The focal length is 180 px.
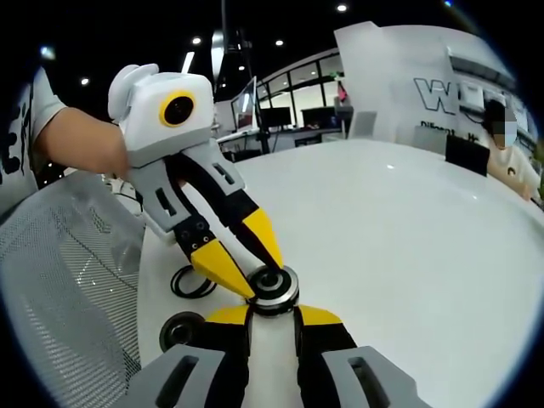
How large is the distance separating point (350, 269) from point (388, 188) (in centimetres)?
22.1

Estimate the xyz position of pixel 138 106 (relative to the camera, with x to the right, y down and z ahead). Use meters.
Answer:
(-0.071, -0.057, 0.061)

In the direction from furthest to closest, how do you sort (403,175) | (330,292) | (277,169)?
(277,169) → (403,175) → (330,292)

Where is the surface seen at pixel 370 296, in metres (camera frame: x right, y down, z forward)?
(0.075, 0.063, 0.116)

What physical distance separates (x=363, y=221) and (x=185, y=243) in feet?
0.645

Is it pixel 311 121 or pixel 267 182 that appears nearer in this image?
pixel 267 182

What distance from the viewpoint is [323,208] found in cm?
24.7

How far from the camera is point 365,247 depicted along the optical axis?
16.4cm

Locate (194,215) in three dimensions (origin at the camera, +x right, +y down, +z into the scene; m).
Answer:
(-0.054, 0.000, 0.115)

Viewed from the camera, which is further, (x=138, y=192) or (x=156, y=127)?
(x=138, y=192)

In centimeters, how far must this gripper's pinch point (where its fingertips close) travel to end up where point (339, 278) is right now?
5.4

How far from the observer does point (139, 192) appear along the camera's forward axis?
97mm

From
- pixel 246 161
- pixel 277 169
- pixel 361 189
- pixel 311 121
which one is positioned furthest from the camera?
pixel 311 121

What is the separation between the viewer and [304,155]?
0.604 metres

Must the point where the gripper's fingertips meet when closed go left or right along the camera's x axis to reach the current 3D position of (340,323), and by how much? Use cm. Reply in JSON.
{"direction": "right", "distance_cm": 3.2}

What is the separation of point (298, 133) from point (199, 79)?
2132 mm

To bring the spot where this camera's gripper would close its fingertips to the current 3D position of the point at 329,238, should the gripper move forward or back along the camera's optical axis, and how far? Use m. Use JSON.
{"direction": "forward", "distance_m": 0.062}

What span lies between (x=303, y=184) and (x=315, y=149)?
1.426ft

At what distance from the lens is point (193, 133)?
0.314 feet

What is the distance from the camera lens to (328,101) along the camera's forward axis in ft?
9.294

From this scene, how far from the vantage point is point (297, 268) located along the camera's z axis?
0.517 feet

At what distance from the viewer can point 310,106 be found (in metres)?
3.212

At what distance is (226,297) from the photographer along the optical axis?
0.446 feet

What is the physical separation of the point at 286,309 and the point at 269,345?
0.029 metres

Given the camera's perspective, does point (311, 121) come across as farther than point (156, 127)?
Yes

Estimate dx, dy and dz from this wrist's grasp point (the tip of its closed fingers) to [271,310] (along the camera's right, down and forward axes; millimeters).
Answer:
(-5, 3, -14)

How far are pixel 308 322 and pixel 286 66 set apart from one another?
4.266 meters
